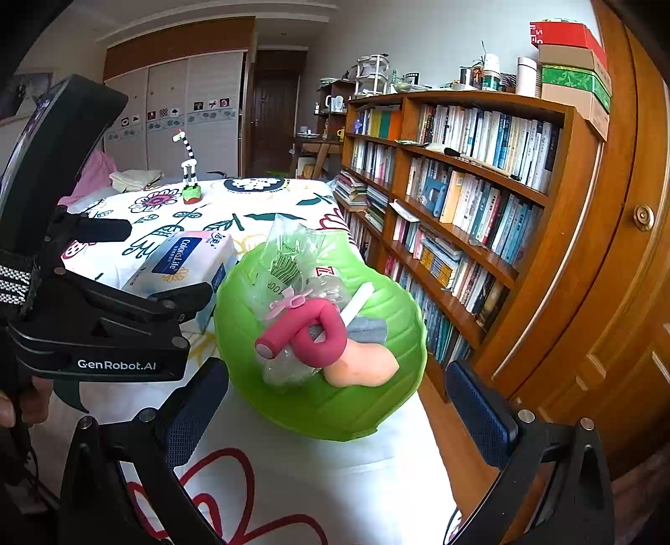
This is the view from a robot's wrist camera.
Camera-to-point (509, 356) range? (in mm) Tell me briefly.
Its depth is about 825 mm.
Judging from the image, how far is point (346, 501) from point (446, 316)? (in mm) Tell me briefly.
About 980 mm, straight-line.
how far point (418, 279) from point (186, 157)
(in mm) Tell me briefly.
Just about 3571 mm.
Is it point (186, 157) or point (282, 341) that's farther from the camera? Tell me briefly.
point (186, 157)
between point (292, 284) and point (446, 316) which is further from camera
Tell me briefly.
Point (446, 316) is further.
